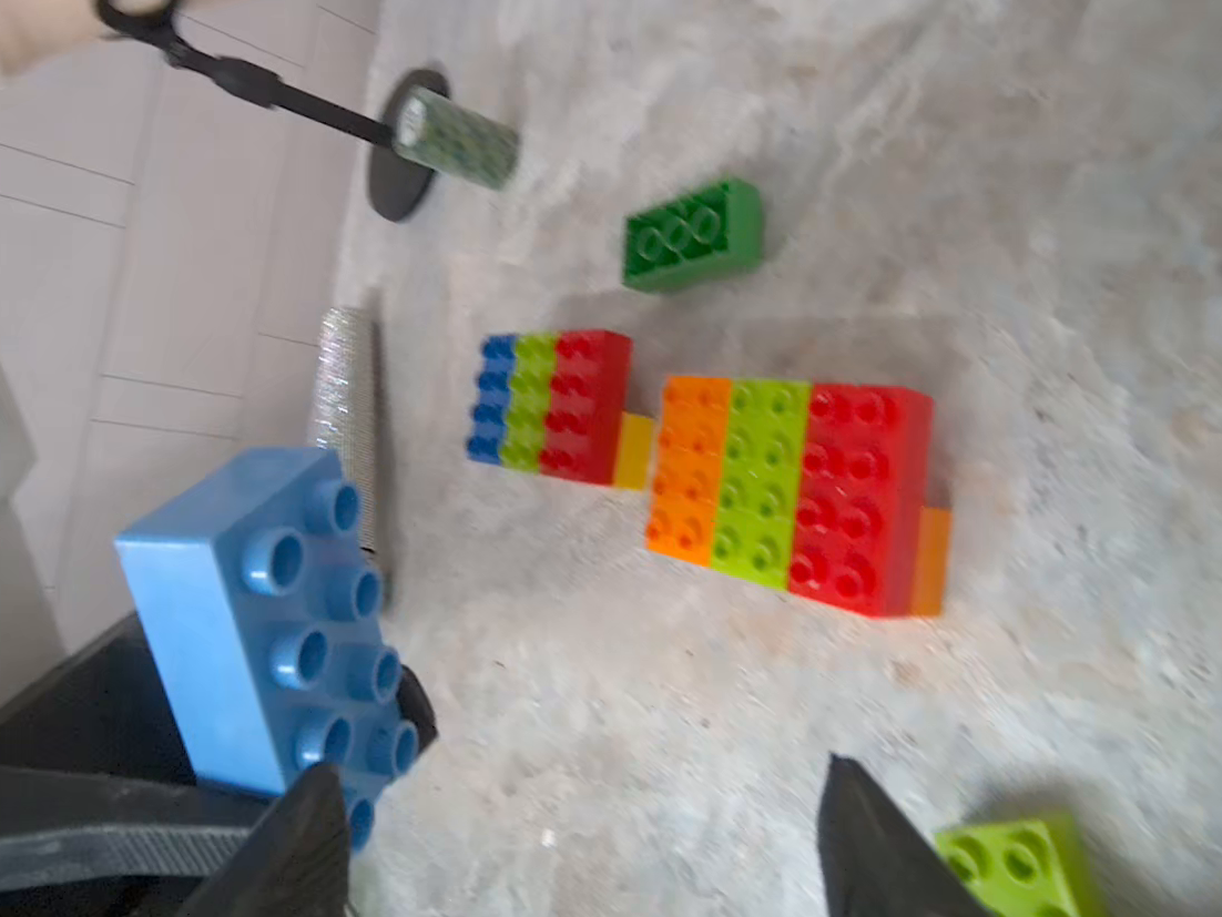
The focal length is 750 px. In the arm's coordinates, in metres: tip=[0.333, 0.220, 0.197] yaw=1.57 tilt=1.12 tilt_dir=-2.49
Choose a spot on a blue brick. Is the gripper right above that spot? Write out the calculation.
Blue brick: pixel (276, 628)
Spot straight below the gripper: (1104, 717)
Error right in the picture: about -0.056 m
Error up in the picture: about 0.019 m
Picture right, in the arm's axes = (cos(yaw), sin(yaw)) = (cos(1.57), sin(1.57)) = (0.001, 1.000)
Picture up, in the arm's axes = (-sin(yaw), cos(yaw)) = (-1.000, 0.001)
Move = error right * picture right + error up * picture up = -0.056 * (0.001, 1.000) + 0.019 * (-1.000, 0.001) = (-0.019, -0.056) m
Goal = tip + move = (0.333, 0.220) + (-0.019, -0.056) = (0.314, 0.164) m
Distance to move = sqrt((-0.019)^2 + (-0.056)^2) = 0.059 m
Lined up (within 0.02 m)? 0.059 >= 0.02, so no
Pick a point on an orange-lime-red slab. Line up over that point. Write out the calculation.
Orange-lime-red slab: pixel (788, 496)
Spot straight below the gripper: (1104, 717)
Error right in the picture: about -0.068 m
Error up in the picture: about 0.061 m
Picture right, in the arm's axes = (cos(yaw), sin(yaw)) = (cos(1.57), sin(1.57)) = (0.001, 1.000)
Picture up, in the arm's axes = (-sin(yaw), cos(yaw)) = (-1.000, 0.001)
Move = error right * picture right + error up * picture up = -0.068 * (0.001, 1.000) + 0.061 * (-1.000, 0.001) = (-0.061, -0.068) m
Goal = tip + move = (0.333, 0.220) + (-0.061, -0.068) = (0.272, 0.152) m
Distance to move = sqrt((-0.061)^2 + (-0.068)^2) = 0.091 m
Lined up before the move (within 0.02 m)? 0.091 >= 0.02, so no
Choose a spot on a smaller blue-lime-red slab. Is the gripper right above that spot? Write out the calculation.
Smaller blue-lime-red slab: pixel (555, 406)
Spot straight below the gripper: (1104, 717)
Error right in the picture: about -0.192 m
Error up in the picture: about 0.117 m
Picture right, in the arm's axes = (cos(yaw), sin(yaw)) = (cos(1.57), sin(1.57)) = (0.001, 1.000)
Picture up, in the arm's axes = (-sin(yaw), cos(yaw)) = (-1.000, 0.001)
Move = error right * picture right + error up * picture up = -0.192 * (0.001, 1.000) + 0.117 * (-1.000, 0.001) = (-0.117, -0.192) m
Goal = tip + move = (0.333, 0.220) + (-0.117, -0.192) = (0.216, 0.028) m
Distance to move = sqrt((-0.117)^2 + (-0.192)^2) = 0.225 m
Lined up (within 0.02 m)? 0.225 >= 0.02, so no
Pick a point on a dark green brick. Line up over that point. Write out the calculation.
Dark green brick: pixel (691, 236)
Spot straight below the gripper: (1104, 717)
Error right in the picture: about -0.118 m
Error up in the picture: about 0.178 m
Picture right, in the arm's axes = (cos(yaw), sin(yaw)) = (cos(1.57), sin(1.57)) = (0.001, 1.000)
Picture up, in the arm's axes = (-sin(yaw), cos(yaw)) = (-1.000, 0.001)
Move = error right * picture right + error up * picture up = -0.118 * (0.001, 1.000) + 0.178 * (-1.000, 0.001) = (-0.178, -0.118) m
Goal = tip + move = (0.333, 0.220) + (-0.178, -0.118) = (0.155, 0.102) m
Distance to move = sqrt((-0.178)^2 + (-0.118)^2) = 0.214 m
Lined up before the move (within 0.02 m)? 0.214 >= 0.02, so no
